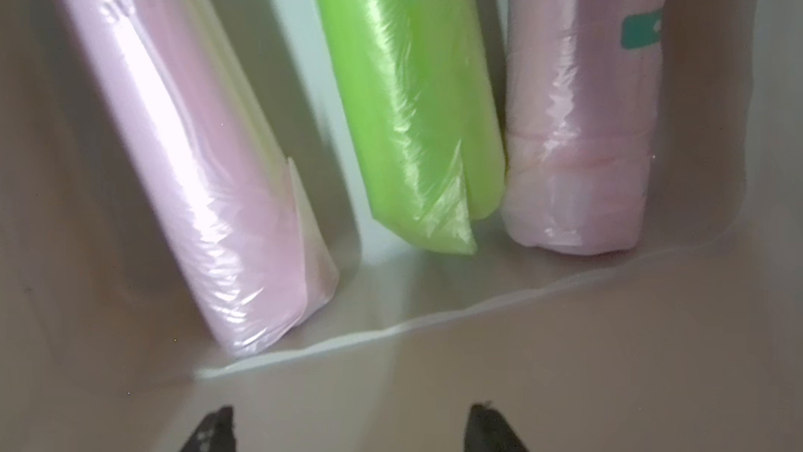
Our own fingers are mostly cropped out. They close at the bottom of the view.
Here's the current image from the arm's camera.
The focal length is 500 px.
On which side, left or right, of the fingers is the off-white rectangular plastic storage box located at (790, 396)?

For alignment with the off-white rectangular plastic storage box located at (790, 396), the direction of travel is right.

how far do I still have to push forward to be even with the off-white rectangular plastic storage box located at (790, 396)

The approach depth from the fingertips to the off-white rectangular plastic storage box located at (790, 396) is about 0.040 m.

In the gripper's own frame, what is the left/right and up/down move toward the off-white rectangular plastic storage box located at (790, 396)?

Aligning the claw with the off-white rectangular plastic storage box located at (790, 396) in the gripper frame takes 0.126 m right and 0.035 m down.

